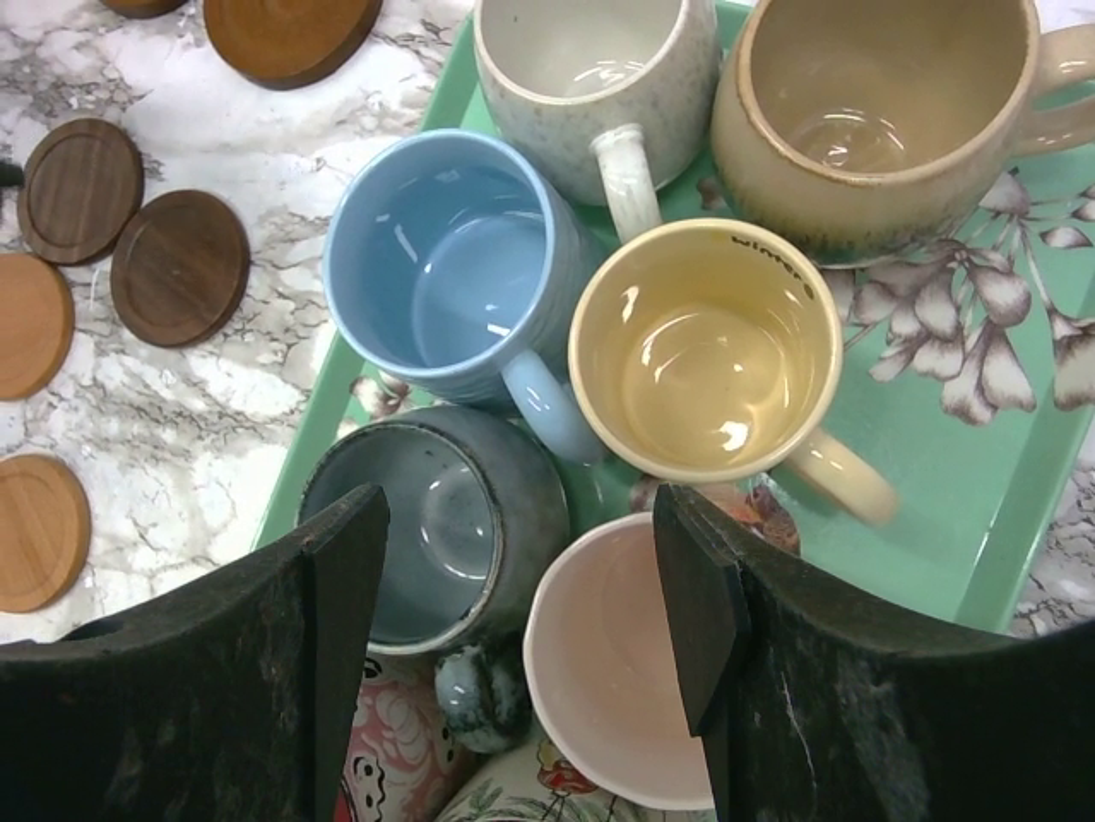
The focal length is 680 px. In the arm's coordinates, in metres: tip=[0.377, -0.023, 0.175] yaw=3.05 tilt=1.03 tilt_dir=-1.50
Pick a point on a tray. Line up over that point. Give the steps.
Tray: pixel (964, 338)
Going straight down, the gripper lands at: (620, 500)
Error right in the picture ≈ 0.144 m
Error up in the picture ≈ 0.063 m
Picture right, in the arm's axes = (cos(yaw), sin(yaw)) = (cos(3.05), sin(3.05)) = (-0.996, 0.091)
Picture up, in the arm's axes = (-sin(yaw), cos(yaw)) = (-0.091, -0.996)
Move = error right * picture right + error up * picture up = 0.144 * (-0.996, 0.091) + 0.063 * (-0.091, -0.996) = (-0.149, -0.050) m
Target = tip + move = (0.377, -0.023) + (-0.149, -0.050) = (0.228, -0.073) m
Length of the move = sqrt((-0.149)^2 + (-0.050)^2) = 0.157 m
Lined up already (within 0.02 m)? 0.157 >= 0.02, so no
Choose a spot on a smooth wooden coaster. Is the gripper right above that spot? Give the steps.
Smooth wooden coaster: pixel (43, 500)
Going straight down, the gripper lands at: (620, 500)
Error right in the picture ≈ -0.332 m
Error up in the picture ≈ 0.003 m
Picture right, in the arm's axes = (cos(yaw), sin(yaw)) = (cos(3.05), sin(3.05)) = (-0.996, 0.091)
Picture up, in the arm's axes = (-sin(yaw), cos(yaw)) = (-0.091, -0.996)
Move = error right * picture right + error up * picture up = -0.332 * (-0.996, 0.091) + 0.003 * (-0.091, -0.996) = (0.330, -0.033) m
Target = tip + move = (0.377, -0.023) + (0.330, -0.033) = (0.707, -0.056) m
Length of the move = sqrt(0.330^2 + (-0.033)^2) = 0.332 m
Lined up (within 0.02 m)? 0.332 >= 0.02, so no
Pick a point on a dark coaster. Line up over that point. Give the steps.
Dark coaster: pixel (180, 266)
Going straight down, the gripper lands at: (620, 500)
Error right in the picture ≈ -0.242 m
Error up in the picture ≈ 0.130 m
Picture right, in the arm's axes = (cos(yaw), sin(yaw)) = (cos(3.05), sin(3.05)) = (-0.996, 0.091)
Picture up, in the arm's axes = (-sin(yaw), cos(yaw)) = (-0.091, -0.996)
Move = error right * picture right + error up * picture up = -0.242 * (-0.996, 0.091) + 0.130 * (-0.091, -0.996) = (0.229, -0.152) m
Target = tip + move = (0.377, -0.023) + (0.229, -0.152) = (0.606, -0.175) m
Length of the move = sqrt(0.229^2 + (-0.152)^2) = 0.275 m
Lined up already (within 0.02 m)? 0.275 >= 0.02, so no
